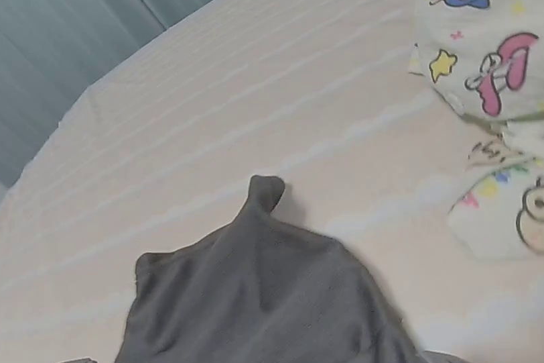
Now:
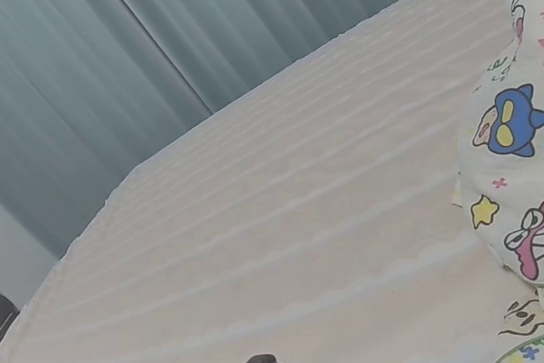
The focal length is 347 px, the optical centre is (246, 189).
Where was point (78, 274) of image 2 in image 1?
[35, 192]
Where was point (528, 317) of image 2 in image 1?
[494, 152]
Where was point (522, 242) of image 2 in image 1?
[482, 81]
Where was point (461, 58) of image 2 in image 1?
out of view
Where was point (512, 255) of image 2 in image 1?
[473, 95]
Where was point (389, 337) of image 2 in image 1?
[354, 185]
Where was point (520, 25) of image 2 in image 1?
out of view
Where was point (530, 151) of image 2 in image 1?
[485, 3]
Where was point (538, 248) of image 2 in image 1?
[499, 80]
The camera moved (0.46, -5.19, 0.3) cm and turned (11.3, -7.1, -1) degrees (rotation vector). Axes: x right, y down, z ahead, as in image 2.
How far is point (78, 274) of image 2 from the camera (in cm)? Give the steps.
Same point in image 1: (35, 192)
Lens distortion: too large to triangulate
Estimated depth ~ 72.0 cm
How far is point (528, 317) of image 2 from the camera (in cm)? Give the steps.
Same point in image 1: (494, 152)
Lens distortion: too large to triangulate
Estimated depth ~ 14.1 cm
